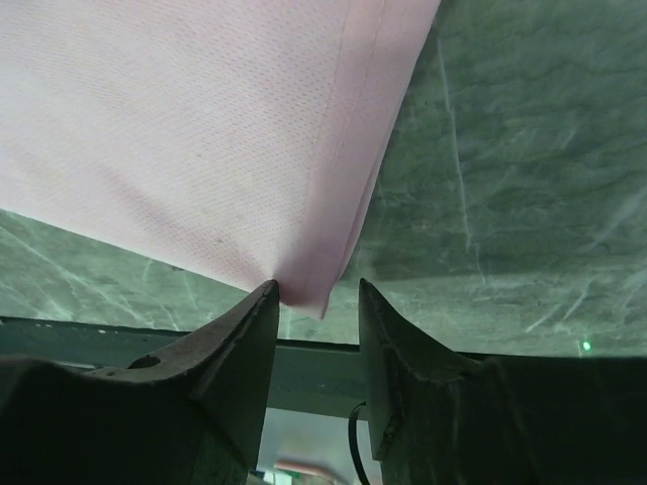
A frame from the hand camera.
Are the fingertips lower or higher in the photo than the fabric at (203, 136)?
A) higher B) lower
B)
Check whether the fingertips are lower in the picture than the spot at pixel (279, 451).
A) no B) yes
A)
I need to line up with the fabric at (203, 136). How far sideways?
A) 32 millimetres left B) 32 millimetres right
A)
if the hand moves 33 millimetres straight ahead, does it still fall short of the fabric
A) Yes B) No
B)
